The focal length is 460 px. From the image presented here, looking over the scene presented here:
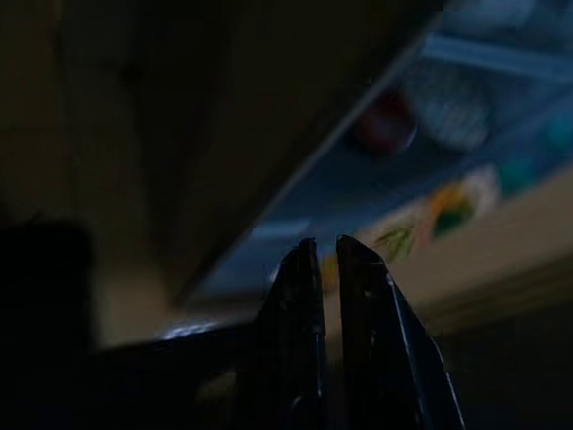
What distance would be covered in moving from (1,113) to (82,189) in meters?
0.194

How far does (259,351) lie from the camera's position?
0.076 m

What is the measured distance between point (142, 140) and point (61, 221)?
0.691 feet

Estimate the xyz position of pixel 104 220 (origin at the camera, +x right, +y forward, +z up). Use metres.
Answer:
(-0.325, 0.829, -0.009)

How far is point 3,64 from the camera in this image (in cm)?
84.7

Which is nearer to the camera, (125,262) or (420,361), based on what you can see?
(420,361)

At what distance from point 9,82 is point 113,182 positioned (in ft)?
0.847

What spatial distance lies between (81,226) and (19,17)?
1.424 feet

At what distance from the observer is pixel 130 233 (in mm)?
836

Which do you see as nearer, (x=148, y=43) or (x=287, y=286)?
(x=287, y=286)

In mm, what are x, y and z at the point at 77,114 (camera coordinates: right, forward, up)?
(-391, 864, 189)

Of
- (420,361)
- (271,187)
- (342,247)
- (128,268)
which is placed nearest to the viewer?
(420,361)

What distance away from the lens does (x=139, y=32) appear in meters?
0.846

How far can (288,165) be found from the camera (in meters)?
0.432

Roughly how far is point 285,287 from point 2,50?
3.227ft

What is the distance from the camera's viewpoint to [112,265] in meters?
0.810

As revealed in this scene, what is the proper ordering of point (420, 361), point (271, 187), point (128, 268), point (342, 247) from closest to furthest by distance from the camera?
point (420, 361)
point (342, 247)
point (271, 187)
point (128, 268)

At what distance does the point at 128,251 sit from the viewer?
2.706ft

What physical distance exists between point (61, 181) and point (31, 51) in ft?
0.879

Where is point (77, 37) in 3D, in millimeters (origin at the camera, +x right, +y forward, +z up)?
(-415, 913, 352)

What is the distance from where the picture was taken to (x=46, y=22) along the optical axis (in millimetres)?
904

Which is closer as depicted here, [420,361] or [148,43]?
[420,361]

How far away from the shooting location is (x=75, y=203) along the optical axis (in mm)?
822
